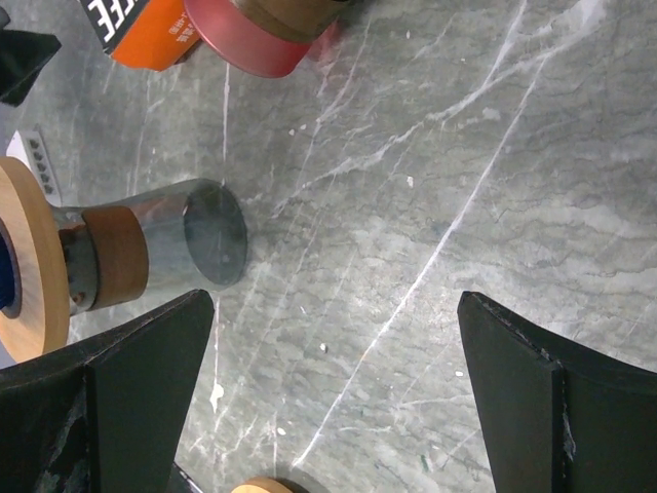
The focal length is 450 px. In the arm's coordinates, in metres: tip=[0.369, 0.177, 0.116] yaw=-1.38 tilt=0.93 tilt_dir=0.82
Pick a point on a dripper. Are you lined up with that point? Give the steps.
Dripper: pixel (21, 257)
Where the gripper would land if lowered straight down: (468, 254)
Offset right in the picture ≈ -0.174 m
Offset up in the picture ≈ 0.000 m
Picture right, in the arm's axes = (cos(yaw), sin(yaw)) = (cos(-1.38), sin(-1.38)) = (0.190, -0.982)
Picture up, in the arm's axes = (-sin(yaw), cos(yaw)) = (0.982, 0.190)
Move = offset right · picture right + offset up · picture up = -0.174 · (0.190, -0.982) + 0.000 · (0.982, 0.190) = (-0.033, 0.171) m
Target = tip + move = (0.369, 0.177) + (-0.033, 0.171) = (0.336, 0.348) m
Distance to move = √((-0.033)² + 0.171²) = 0.174 m
Lined up (within 0.02 m)? 0.174 ≥ 0.02, so no
